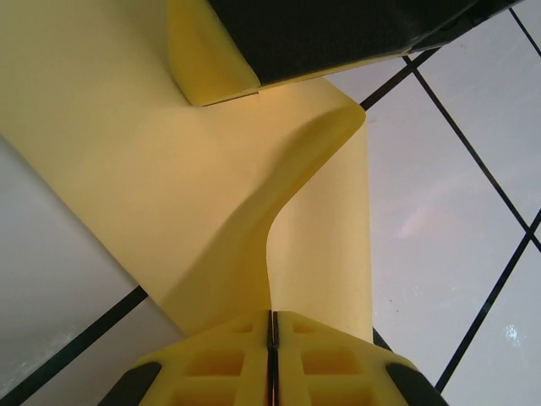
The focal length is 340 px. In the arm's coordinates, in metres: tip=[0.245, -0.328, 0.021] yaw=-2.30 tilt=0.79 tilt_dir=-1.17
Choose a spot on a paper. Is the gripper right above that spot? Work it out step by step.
Paper: at (181, 186)
Spot straight below the gripper: (258, 322)
Offset right in the picture ≈ -0.027 m
Offset up in the picture ≈ 0.040 m
Picture right, in the arm's axes = (cos(yaw), sin(yaw)) = (cos(-2.30), sin(-2.30)) = (-0.666, -0.746)
Picture up, in the arm's axes = (-sin(yaw), cos(yaw)) = (0.746, -0.666)
Move = offset right * picture right + offset up * picture up = -0.027 * (-0.666, -0.746) + 0.040 * (0.746, -0.666) = (0.048, -0.006) m
New position = tip + move = (0.245, -0.328) + (0.048, -0.006) = (0.293, -0.334) m
Length of the move = sqrt(0.048^2 + (-0.006)^2) = 0.048 m
Lined up (within 0.02 m)? 0.048 >= 0.02, so no
